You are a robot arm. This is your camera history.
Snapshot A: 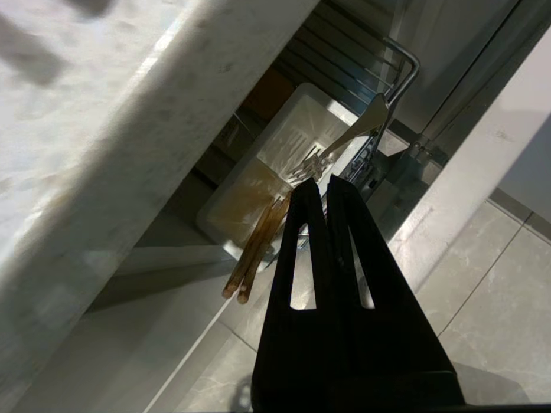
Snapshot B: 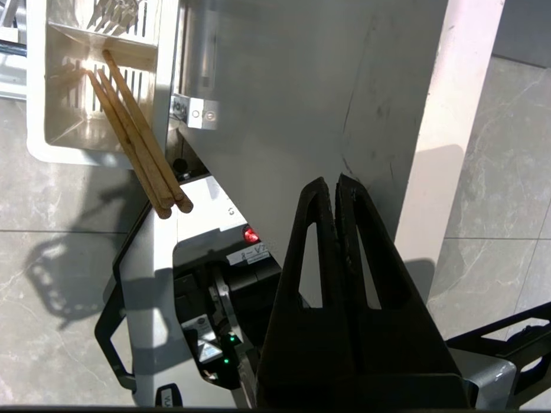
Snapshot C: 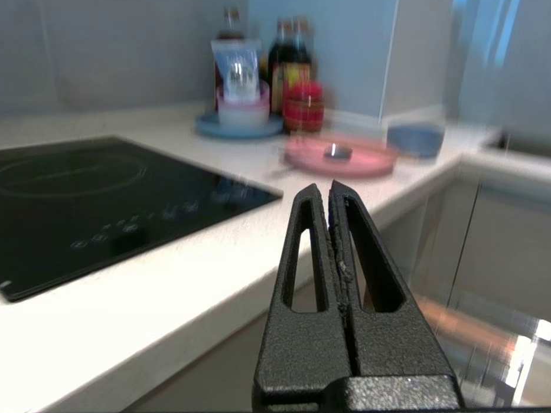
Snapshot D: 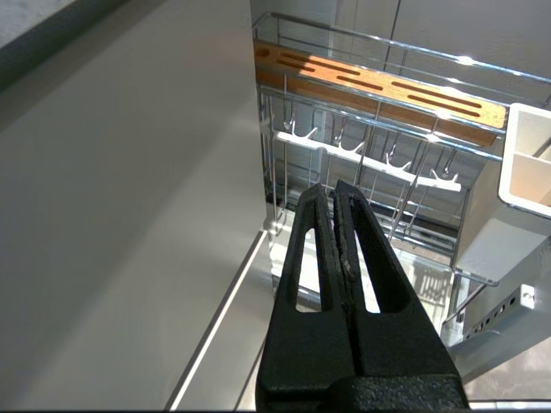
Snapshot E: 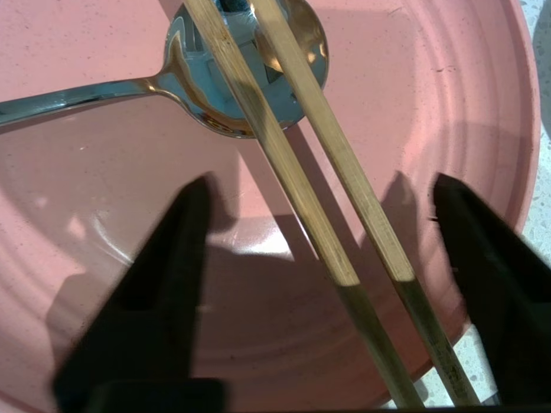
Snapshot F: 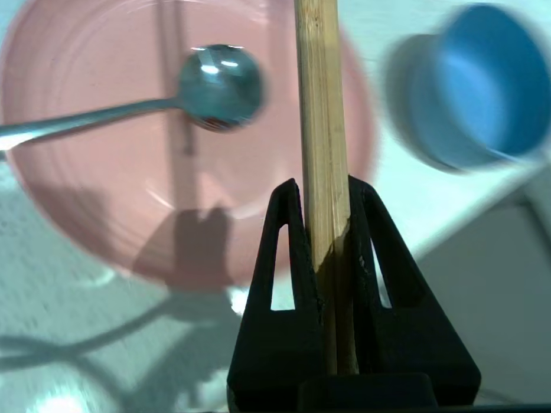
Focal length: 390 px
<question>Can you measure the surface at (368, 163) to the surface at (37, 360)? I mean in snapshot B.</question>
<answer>Roughly 116.3 cm.</answer>
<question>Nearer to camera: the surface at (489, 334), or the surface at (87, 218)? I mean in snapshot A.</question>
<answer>The surface at (87, 218).</answer>
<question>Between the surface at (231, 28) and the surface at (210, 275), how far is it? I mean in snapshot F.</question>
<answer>Roughly 16.0 cm.</answer>
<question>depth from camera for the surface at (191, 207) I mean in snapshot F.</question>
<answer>Roughly 22.7 cm.</answer>
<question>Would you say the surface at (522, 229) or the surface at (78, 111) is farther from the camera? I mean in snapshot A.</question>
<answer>The surface at (522, 229).</answer>
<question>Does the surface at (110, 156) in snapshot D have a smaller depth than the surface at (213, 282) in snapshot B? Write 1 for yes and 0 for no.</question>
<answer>1</answer>
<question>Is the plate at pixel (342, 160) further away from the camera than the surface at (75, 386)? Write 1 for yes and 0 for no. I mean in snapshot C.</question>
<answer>1</answer>
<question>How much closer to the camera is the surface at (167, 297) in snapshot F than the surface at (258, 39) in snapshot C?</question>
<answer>77.1 cm.</answer>
